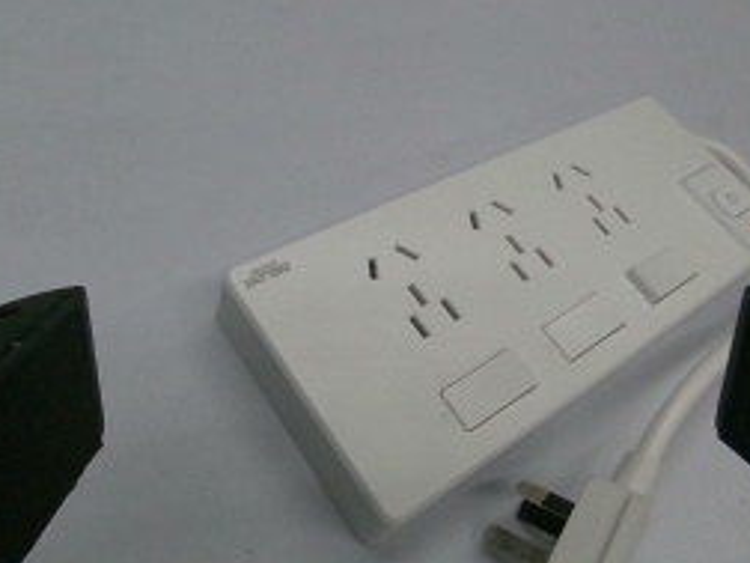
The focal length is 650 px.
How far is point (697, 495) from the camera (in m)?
0.213
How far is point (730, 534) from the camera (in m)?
0.209
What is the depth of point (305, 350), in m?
0.181
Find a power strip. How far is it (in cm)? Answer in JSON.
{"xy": [433, 323], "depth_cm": 19.5}
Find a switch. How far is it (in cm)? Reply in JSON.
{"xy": [498, 382], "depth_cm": 18.9}
